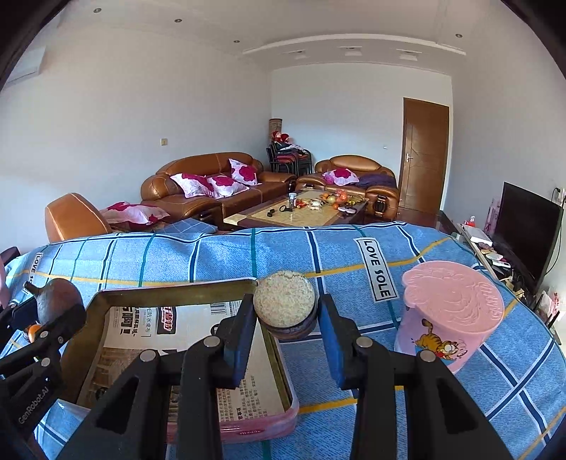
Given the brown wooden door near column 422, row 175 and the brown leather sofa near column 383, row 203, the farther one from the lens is the brown wooden door.
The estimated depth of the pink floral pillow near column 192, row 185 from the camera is 78.9 inches.
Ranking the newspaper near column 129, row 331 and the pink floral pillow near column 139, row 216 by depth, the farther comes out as the pink floral pillow.
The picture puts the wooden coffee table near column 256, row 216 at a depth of 60.0 inches.
